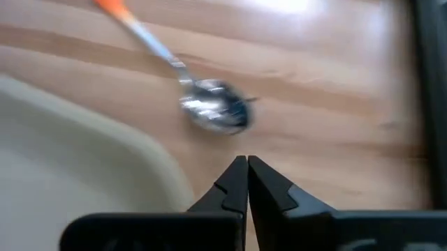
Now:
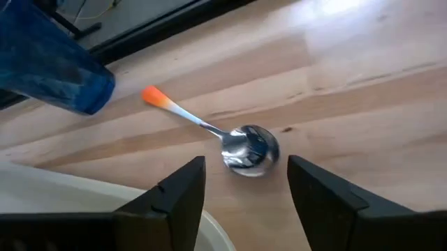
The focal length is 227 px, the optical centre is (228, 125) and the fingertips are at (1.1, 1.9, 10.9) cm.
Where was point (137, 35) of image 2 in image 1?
out of view
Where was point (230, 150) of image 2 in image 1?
[202, 100]
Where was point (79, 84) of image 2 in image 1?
out of view
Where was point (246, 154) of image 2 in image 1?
[220, 110]
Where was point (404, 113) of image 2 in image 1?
[339, 119]
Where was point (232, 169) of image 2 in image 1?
[191, 118]
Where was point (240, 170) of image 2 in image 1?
[204, 121]
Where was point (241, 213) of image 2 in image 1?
[190, 159]
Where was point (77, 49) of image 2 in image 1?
out of view
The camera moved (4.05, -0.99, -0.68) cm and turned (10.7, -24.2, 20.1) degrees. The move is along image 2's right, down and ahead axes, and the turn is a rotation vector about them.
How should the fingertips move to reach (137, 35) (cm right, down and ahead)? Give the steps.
Same point in image 1: out of view, so can't triangulate
Depth by eye ≈ 28.1 cm
Right of the camera = (x − centre x) × depth / focal length = (137 − 228) × 28.1 / 227 = -11.3 cm
Down from the camera = (y − centre y) × depth / focal length = (35 − 125) × 28.1 / 227 = -11.1 cm
Offset = (right, down, depth) − fingertips = (-11.3, -11.1, 28.1) − (1.1, 1.9, 10.9) = (-12.4, -13.0, 17.2) cm
Is that point where the fingertips would close? no
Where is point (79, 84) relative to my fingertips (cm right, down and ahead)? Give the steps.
Same point in image 1: out of view, so can't triangulate
Depth by eye ≈ 24.5 cm
Right of the camera = (x − centre x) × depth / focal length = (79 − 228) × 24.5 / 227 = -16.1 cm
Down from the camera = (y − centre y) × depth / focal length = (84 − 125) × 24.5 / 227 = -4.4 cm
Offset = (right, down, depth) − fingertips = (-16.1, -4.4, 24.5) − (1.1, 1.9, 10.9) = (-17.2, -6.3, 13.6) cm
Is that point where the fingertips would close? no
